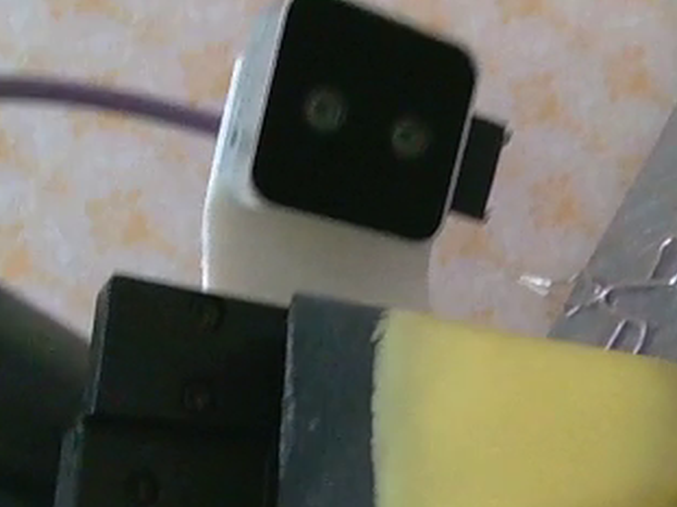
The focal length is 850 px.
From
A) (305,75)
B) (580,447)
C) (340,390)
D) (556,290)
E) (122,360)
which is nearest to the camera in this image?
(580,447)

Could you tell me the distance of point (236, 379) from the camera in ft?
0.49

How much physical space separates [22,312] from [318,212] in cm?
9.3

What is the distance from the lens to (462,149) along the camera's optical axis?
17.7 cm

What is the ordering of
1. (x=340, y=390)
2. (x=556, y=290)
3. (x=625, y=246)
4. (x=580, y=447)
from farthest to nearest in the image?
1. (x=556, y=290)
2. (x=625, y=246)
3. (x=340, y=390)
4. (x=580, y=447)

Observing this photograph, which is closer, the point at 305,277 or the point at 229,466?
the point at 229,466

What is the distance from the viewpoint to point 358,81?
16.8 centimetres

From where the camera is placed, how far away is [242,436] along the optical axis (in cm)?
14.8

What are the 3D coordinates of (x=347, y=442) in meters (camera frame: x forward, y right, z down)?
(0.109, 0.001, 0.024)

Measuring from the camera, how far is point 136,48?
73.4 cm

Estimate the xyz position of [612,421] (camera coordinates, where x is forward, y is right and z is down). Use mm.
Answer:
(89, 30, 18)

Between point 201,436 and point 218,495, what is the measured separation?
0.034 ft

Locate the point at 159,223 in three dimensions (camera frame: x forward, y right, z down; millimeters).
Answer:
(728, -143, -23)

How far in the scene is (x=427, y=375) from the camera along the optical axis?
9.9 cm

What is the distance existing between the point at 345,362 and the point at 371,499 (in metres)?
0.02

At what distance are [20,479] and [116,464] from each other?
0.08m

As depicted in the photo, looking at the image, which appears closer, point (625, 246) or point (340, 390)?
point (340, 390)

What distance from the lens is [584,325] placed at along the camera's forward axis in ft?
2.04

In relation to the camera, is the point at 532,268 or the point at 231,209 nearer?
the point at 231,209

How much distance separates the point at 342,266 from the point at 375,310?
2.52 inches

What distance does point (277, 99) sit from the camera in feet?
0.54

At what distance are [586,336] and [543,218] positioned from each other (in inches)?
7.19

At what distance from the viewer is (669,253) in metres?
0.56
